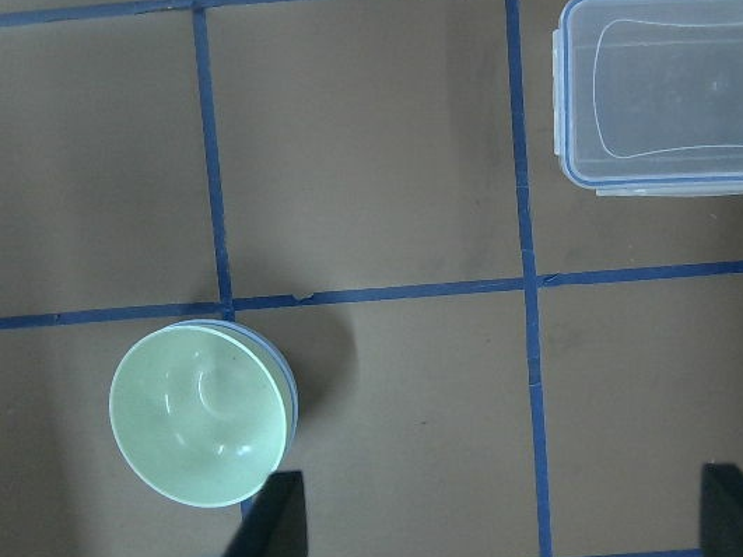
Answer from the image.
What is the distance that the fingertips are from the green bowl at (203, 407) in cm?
42.1 cm
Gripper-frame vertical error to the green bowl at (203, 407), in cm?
down by 10.6 cm
